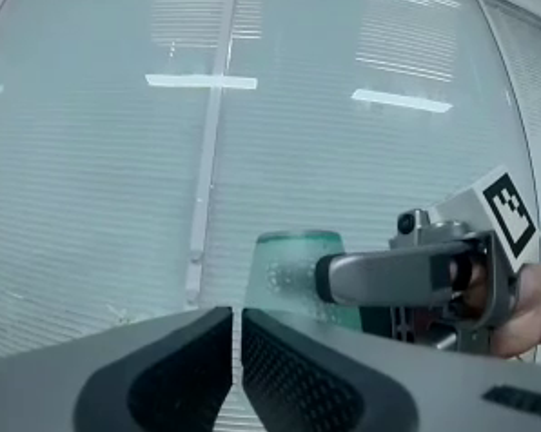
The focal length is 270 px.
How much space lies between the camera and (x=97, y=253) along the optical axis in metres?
0.618

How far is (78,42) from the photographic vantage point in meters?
0.685

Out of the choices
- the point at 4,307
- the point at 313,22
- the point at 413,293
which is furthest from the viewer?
the point at 313,22

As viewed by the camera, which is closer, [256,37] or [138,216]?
[138,216]

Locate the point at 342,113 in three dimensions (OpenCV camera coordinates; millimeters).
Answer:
(207, -285, 731)

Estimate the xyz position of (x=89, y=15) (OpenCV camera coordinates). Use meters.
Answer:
(-0.646, -0.719, 0.703)

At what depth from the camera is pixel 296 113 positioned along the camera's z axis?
71.8 cm

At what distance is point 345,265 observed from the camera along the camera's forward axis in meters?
0.132

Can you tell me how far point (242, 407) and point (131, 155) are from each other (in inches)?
27.59

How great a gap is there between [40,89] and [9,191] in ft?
1.149

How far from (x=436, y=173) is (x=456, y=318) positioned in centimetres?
69.7

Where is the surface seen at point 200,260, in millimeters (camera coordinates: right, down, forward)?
(-164, 108, 637)

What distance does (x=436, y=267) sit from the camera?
0.465 feet

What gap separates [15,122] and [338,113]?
101.9cm

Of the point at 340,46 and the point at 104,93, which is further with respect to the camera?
the point at 340,46

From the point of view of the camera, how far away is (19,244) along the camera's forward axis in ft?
1.941

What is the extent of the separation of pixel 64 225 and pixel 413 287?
0.784 meters

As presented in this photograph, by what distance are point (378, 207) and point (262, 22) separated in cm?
67.4

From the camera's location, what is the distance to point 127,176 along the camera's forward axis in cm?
65.0

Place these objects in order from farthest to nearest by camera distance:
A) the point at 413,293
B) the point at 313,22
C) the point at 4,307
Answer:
1. the point at 313,22
2. the point at 4,307
3. the point at 413,293

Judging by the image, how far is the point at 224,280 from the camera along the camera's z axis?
64.4cm

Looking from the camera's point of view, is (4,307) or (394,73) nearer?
(4,307)

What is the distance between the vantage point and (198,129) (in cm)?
68.5
